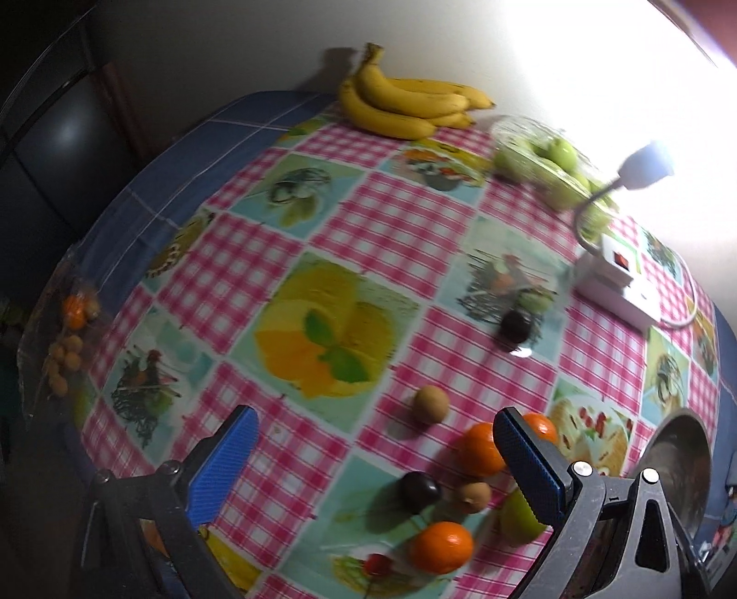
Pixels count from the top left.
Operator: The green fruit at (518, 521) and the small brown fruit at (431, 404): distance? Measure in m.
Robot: 0.101
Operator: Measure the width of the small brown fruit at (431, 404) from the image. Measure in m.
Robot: 0.024
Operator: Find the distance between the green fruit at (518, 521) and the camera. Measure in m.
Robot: 0.128
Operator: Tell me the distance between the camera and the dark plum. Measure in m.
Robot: 0.147
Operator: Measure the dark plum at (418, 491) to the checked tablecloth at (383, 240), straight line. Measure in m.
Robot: 0.200
